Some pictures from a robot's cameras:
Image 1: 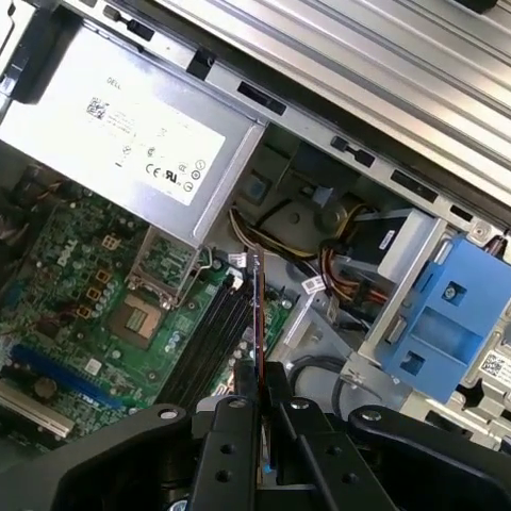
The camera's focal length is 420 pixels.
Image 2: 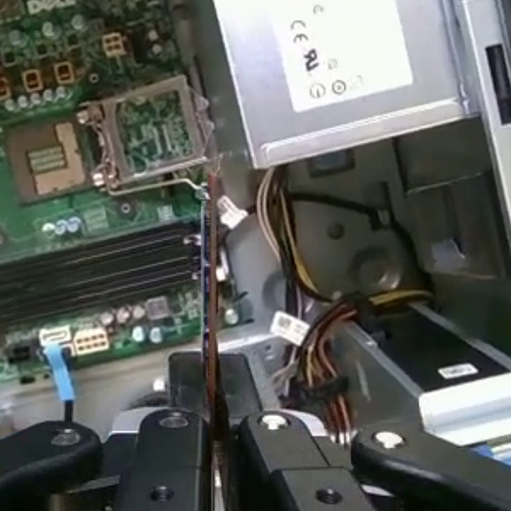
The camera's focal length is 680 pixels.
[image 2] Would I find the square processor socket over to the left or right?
Left
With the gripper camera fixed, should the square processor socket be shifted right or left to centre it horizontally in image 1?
Right
